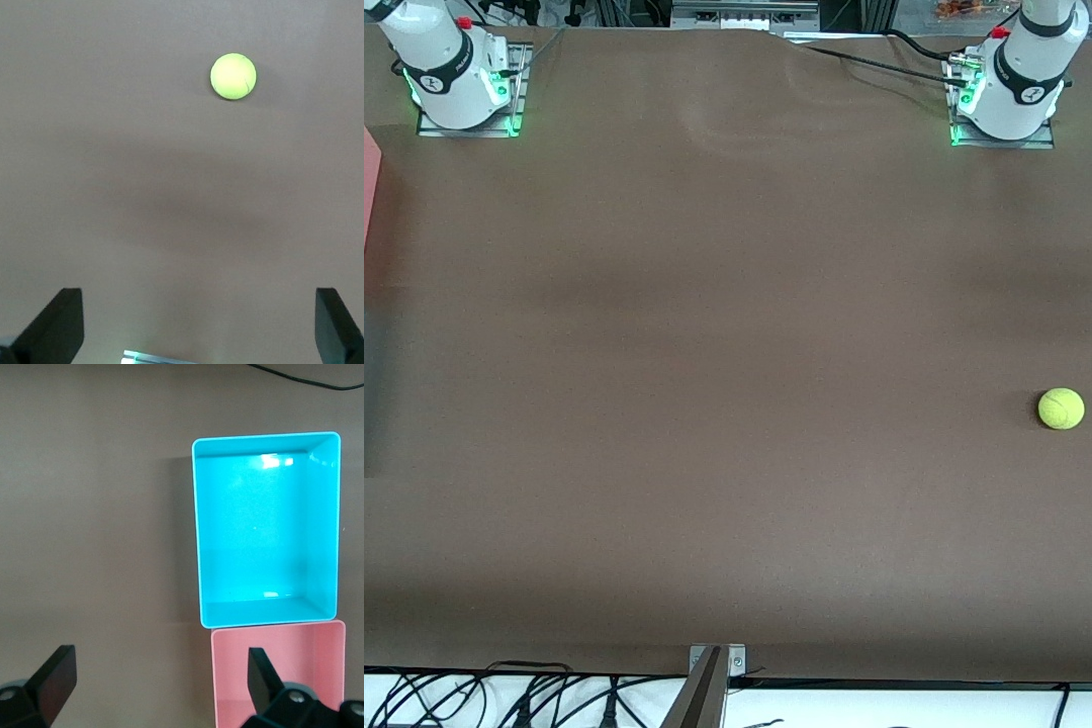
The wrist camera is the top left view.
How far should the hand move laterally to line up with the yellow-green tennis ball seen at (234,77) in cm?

right: 2.2

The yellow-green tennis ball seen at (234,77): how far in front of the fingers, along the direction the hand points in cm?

40.5

